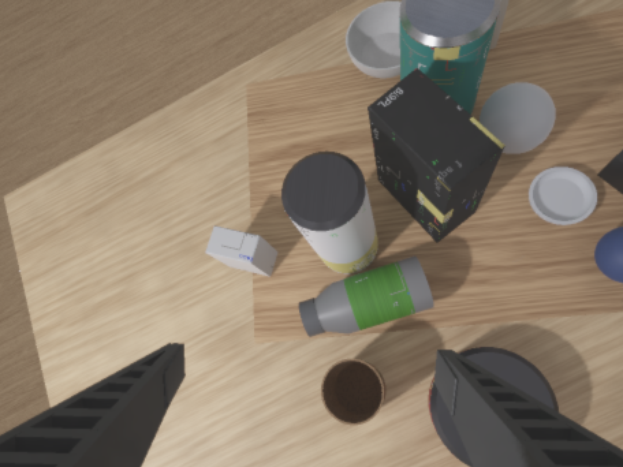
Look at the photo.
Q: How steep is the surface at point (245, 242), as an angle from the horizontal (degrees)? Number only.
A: 0
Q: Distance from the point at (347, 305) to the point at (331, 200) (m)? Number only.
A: 0.104
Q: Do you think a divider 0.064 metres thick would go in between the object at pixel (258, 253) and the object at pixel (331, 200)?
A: no
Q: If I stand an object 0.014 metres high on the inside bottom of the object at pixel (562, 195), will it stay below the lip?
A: no
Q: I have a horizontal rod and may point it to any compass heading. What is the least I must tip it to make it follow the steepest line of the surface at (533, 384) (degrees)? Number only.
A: 1
